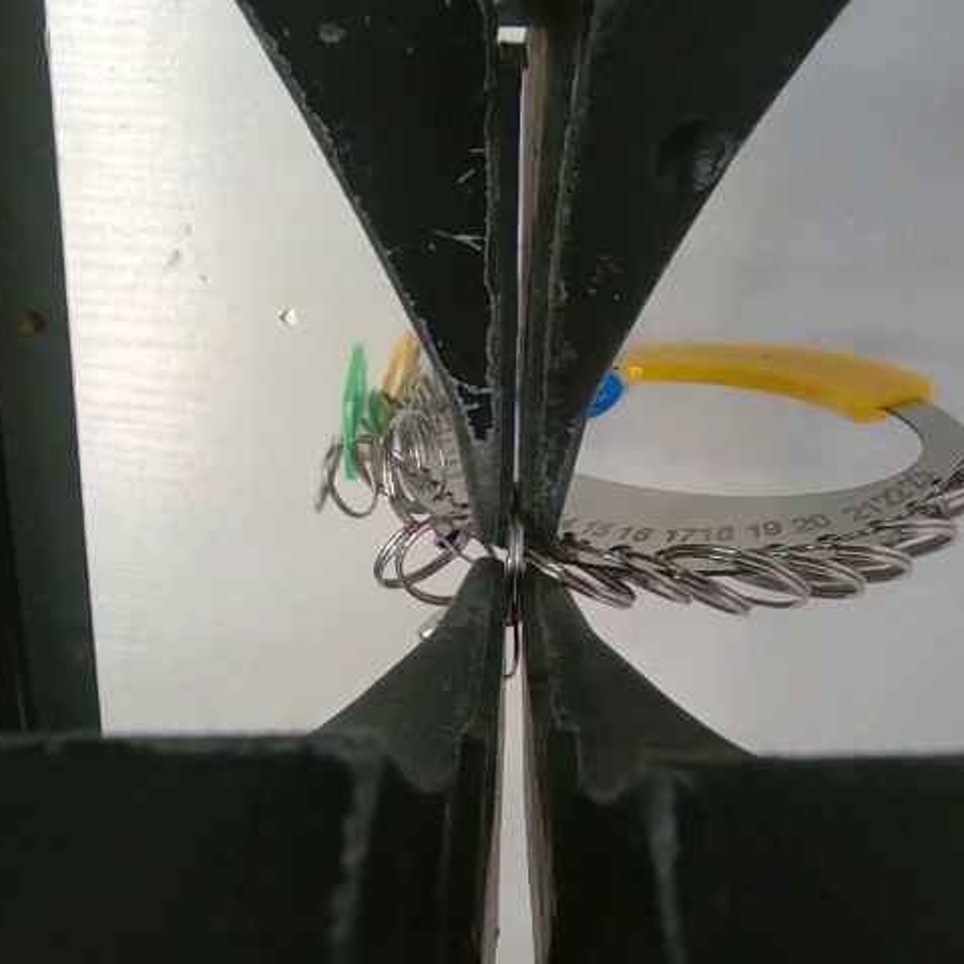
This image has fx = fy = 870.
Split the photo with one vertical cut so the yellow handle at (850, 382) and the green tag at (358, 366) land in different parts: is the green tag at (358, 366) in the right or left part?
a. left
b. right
a. left
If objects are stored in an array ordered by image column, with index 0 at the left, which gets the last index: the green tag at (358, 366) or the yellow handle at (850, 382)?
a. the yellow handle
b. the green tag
a. the yellow handle
